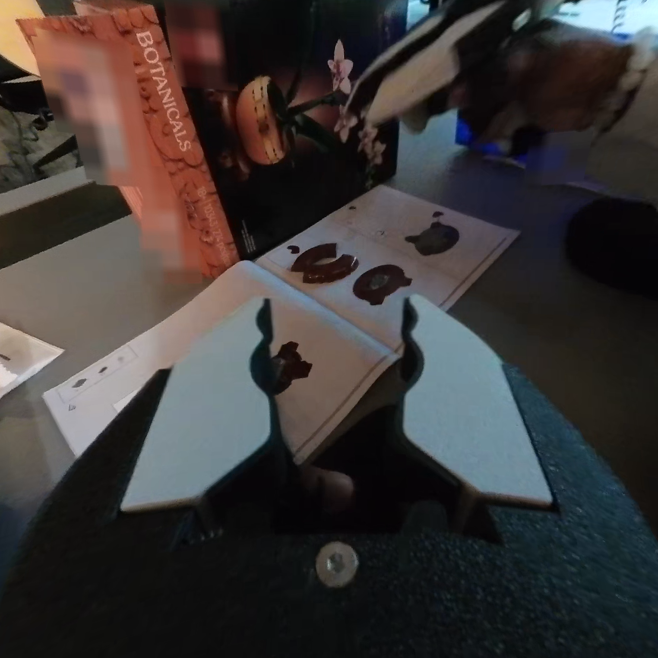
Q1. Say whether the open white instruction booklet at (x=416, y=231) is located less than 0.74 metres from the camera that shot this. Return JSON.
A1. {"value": true}

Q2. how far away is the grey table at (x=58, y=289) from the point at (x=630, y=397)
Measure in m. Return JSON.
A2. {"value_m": 0.475}

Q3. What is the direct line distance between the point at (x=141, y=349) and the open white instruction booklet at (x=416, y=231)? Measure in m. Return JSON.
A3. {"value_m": 0.277}

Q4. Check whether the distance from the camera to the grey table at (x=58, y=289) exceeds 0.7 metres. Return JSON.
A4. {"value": false}

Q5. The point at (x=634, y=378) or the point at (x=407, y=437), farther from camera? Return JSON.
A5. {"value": "point at (x=634, y=378)"}

